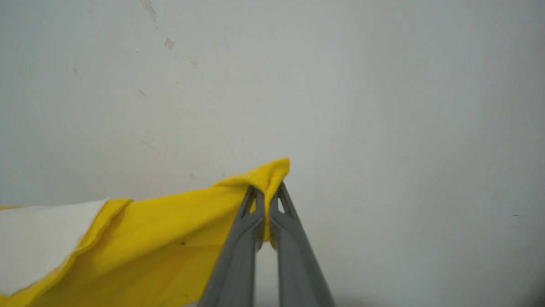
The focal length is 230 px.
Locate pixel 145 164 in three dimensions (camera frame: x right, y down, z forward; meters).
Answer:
(-0.254, 0.023, 0.446)

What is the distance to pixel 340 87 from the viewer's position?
404 mm

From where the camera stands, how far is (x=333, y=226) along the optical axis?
1.676ft

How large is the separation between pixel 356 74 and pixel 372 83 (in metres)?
0.04

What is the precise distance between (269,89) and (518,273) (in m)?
0.84

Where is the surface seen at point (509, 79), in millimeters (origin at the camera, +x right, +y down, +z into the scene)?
(438, -137, 405)

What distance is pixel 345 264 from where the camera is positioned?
55.5 centimetres

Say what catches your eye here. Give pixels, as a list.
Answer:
- garment (169,239)

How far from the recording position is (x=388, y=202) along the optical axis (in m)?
0.49

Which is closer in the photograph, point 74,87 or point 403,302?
point 74,87

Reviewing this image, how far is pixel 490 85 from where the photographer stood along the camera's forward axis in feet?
1.34

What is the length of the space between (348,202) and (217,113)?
12.86 inches

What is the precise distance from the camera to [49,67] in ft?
1.25

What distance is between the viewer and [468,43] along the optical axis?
0.38 metres

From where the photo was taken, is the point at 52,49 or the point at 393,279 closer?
the point at 52,49

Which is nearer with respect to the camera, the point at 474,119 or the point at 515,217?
the point at 474,119

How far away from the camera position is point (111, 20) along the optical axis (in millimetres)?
362

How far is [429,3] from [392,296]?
0.68m
